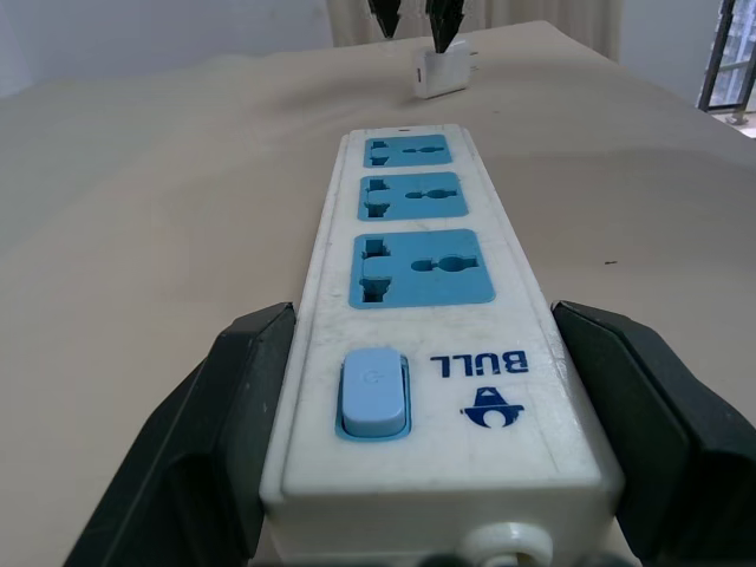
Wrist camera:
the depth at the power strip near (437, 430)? 3.0in or so.
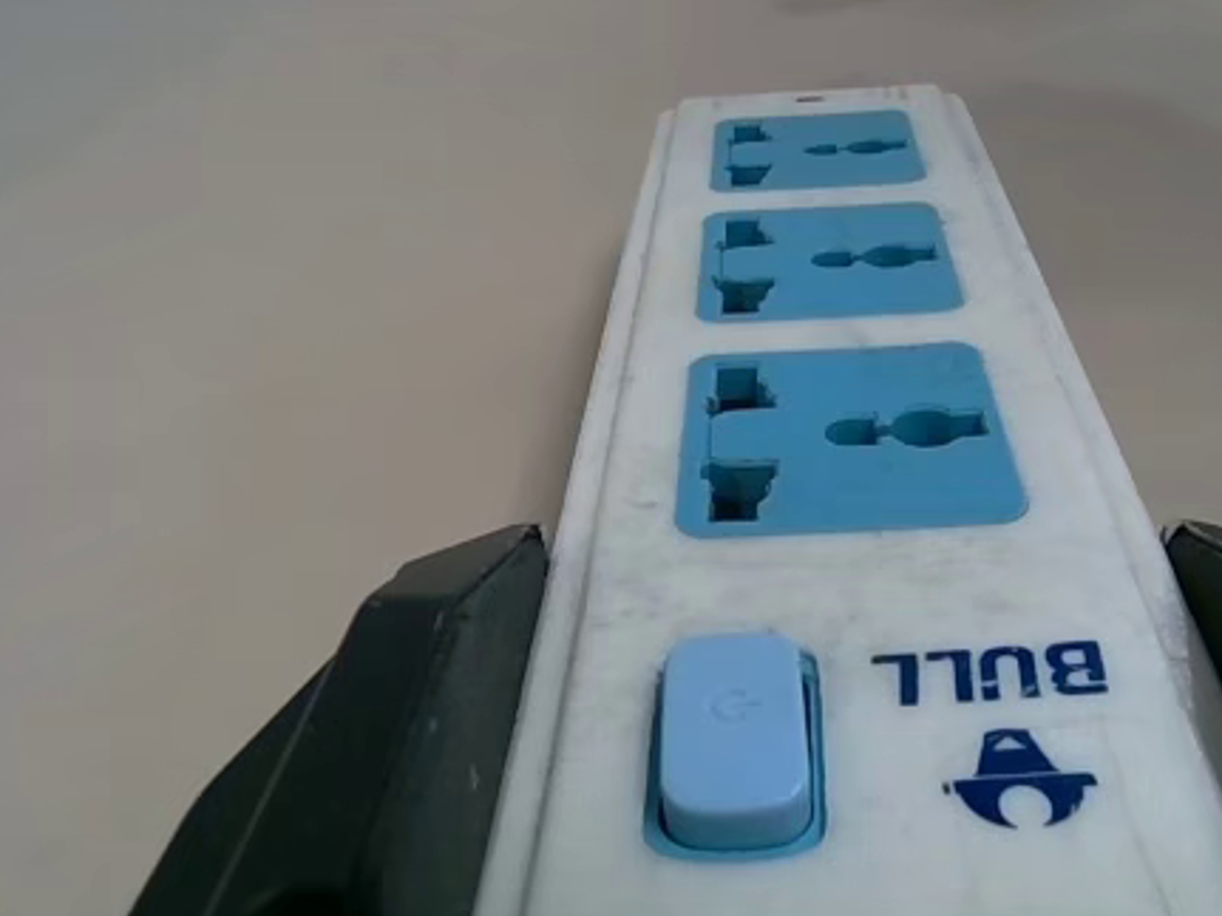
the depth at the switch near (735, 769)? 3.0in or so.
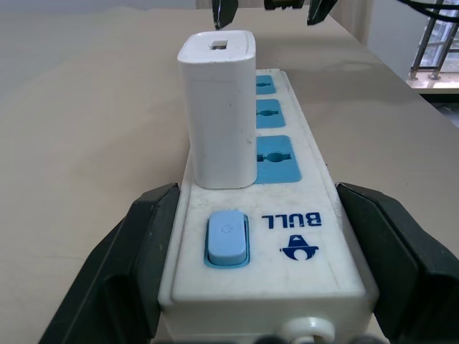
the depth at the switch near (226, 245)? 3.0in or so.
